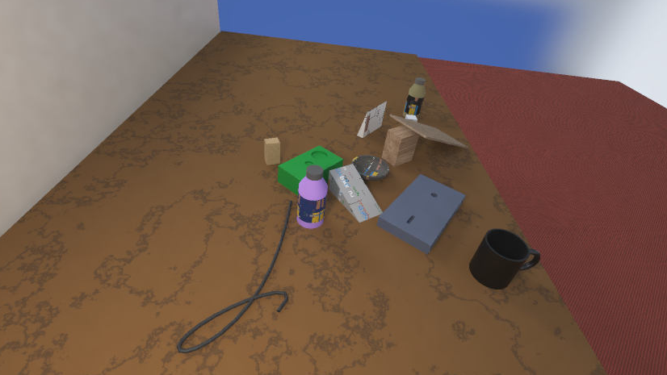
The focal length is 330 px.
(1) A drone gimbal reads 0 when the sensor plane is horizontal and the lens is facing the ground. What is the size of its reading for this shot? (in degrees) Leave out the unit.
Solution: 51
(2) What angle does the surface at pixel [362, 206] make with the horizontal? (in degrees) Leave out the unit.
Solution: 21
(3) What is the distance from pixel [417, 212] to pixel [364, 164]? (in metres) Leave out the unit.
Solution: 0.202
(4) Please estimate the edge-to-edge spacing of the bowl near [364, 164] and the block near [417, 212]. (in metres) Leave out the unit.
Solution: 0.058
